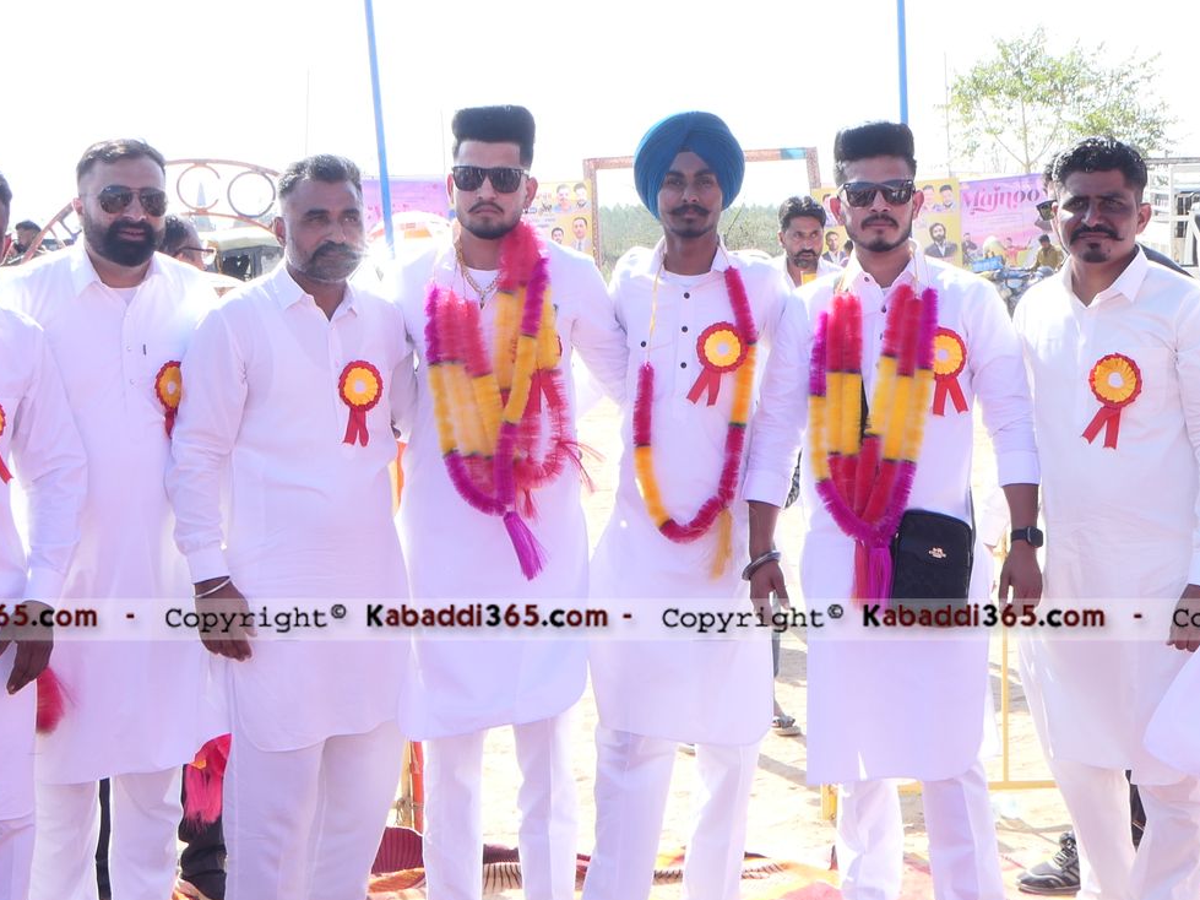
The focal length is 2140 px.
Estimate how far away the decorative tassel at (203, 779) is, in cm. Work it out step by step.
Edge pixels: (211, 738), (200, 825)
Real size ≈ 20.2 cm
Apparent size = sqrt((211 - 200)^2 + (825 - 738)^2) = 88 px
Distance from the camera = focal length * real size / apparent size = 2140 * 20.2 / 88 = 491.2 cm
